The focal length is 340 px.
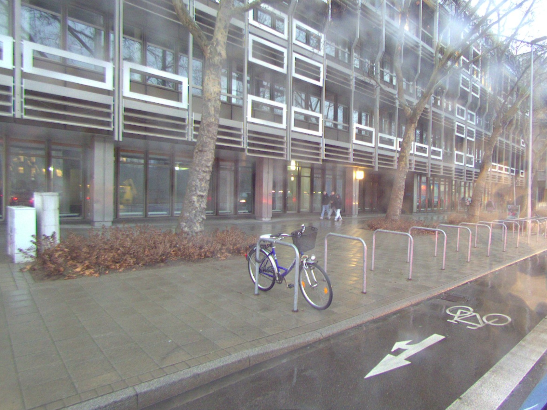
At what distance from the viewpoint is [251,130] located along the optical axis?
15.8m

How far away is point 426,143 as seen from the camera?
82.1 feet

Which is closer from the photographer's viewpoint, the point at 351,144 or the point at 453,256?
the point at 453,256

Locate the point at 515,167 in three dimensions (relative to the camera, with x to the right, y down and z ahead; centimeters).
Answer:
(3019, -450, 4087)

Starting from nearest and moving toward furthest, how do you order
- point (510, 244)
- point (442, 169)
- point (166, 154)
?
point (510, 244) < point (166, 154) < point (442, 169)

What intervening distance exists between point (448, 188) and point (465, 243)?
2171cm

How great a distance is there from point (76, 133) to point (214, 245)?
298 inches

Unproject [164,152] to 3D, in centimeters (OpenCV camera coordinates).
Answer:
(-520, -243, 1651)

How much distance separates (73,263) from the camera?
21.2 feet

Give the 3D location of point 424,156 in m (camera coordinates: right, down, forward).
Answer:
(11.39, -3.47, 24.97)

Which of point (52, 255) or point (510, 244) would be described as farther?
point (510, 244)

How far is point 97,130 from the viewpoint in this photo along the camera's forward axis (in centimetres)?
1171

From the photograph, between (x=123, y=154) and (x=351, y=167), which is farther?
(x=351, y=167)

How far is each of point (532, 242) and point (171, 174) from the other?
51.0ft

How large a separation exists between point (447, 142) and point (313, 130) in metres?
19.7

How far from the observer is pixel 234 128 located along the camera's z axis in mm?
14934

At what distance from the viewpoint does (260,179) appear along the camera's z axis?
17104 millimetres

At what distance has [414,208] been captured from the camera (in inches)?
1038

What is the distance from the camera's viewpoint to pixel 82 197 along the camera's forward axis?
1434cm

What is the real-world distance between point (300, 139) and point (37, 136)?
1143 cm

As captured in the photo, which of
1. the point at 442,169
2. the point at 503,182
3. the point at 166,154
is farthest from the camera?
the point at 503,182

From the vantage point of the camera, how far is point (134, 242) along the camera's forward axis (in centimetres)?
714

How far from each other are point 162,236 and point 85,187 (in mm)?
8653
